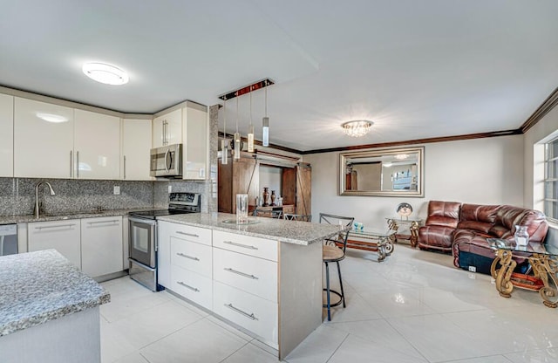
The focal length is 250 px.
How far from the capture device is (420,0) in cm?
142

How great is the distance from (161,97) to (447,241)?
4994 mm

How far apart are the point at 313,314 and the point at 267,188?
359 centimetres

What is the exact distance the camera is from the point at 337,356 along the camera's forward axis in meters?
1.79

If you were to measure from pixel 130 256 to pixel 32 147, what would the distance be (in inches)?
62.9

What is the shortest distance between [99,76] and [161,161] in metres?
1.25

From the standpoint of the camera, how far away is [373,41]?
1811mm

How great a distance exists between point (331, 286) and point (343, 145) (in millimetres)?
3833

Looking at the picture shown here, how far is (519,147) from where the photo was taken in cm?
450

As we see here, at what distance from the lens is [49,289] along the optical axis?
85 cm

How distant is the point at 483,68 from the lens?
2213mm

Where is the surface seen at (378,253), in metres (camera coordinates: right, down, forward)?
(1.57, 1.13, 3.96)

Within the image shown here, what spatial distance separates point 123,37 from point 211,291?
207 centimetres

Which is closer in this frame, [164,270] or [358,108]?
[164,270]

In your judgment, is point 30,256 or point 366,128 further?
point 366,128

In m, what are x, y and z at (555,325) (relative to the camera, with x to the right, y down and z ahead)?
(2.40, 1.25, 2.18)

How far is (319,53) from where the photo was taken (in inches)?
77.6

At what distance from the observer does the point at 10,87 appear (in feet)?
8.45

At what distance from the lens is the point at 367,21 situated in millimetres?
1595

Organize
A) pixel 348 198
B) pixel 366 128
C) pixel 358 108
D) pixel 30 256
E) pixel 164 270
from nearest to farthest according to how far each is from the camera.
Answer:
pixel 30 256 < pixel 164 270 < pixel 358 108 < pixel 366 128 < pixel 348 198

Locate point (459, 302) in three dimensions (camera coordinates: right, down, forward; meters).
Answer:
(1.88, 1.26, 2.62)

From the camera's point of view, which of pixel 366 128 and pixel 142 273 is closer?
pixel 142 273

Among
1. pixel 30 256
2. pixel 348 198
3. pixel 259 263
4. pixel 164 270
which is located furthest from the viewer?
pixel 348 198
